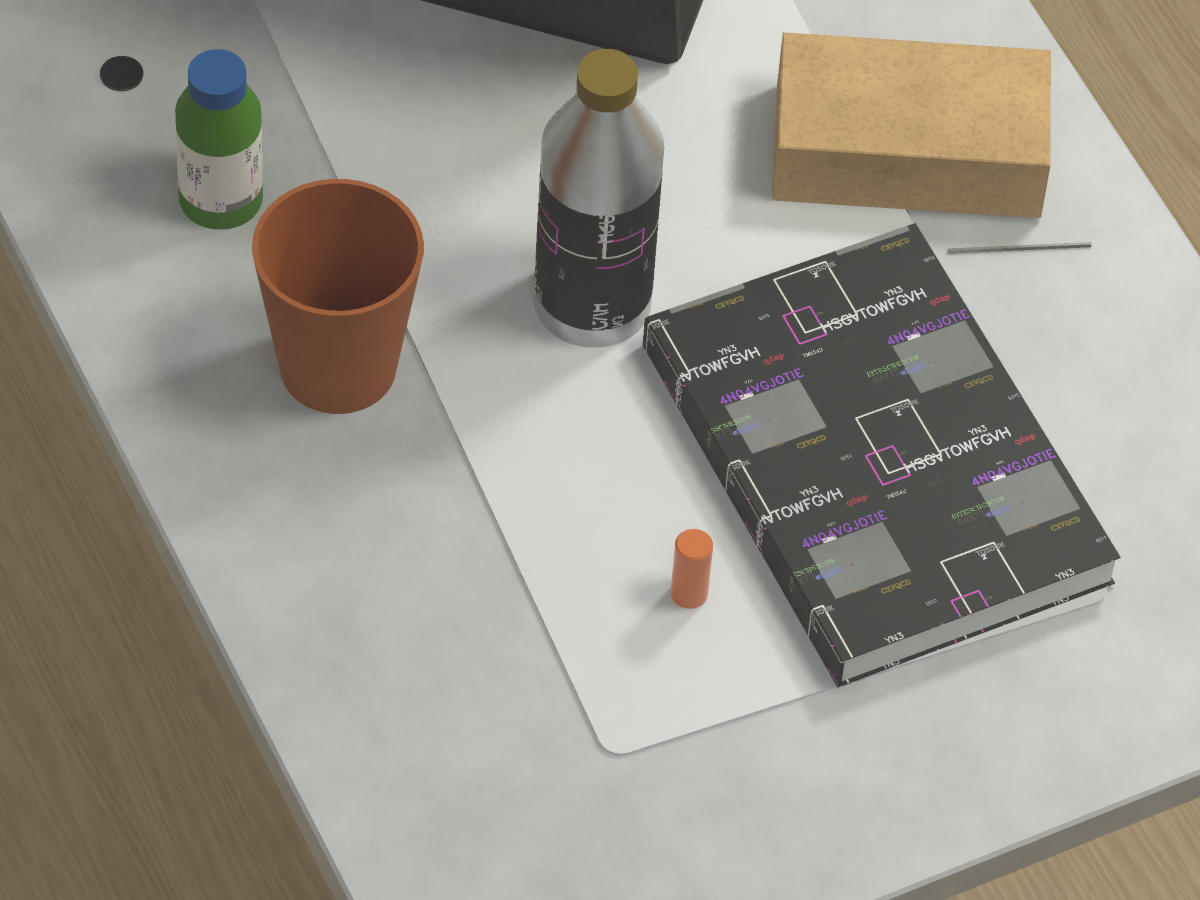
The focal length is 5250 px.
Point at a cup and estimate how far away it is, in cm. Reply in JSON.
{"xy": [338, 289], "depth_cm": 270.8}
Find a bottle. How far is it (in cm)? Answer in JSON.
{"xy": [598, 207], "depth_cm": 262.6}
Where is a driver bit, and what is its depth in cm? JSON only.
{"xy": [1019, 247], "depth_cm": 277.2}
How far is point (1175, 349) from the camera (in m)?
2.741
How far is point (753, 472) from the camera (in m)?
2.653
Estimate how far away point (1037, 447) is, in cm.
266.8
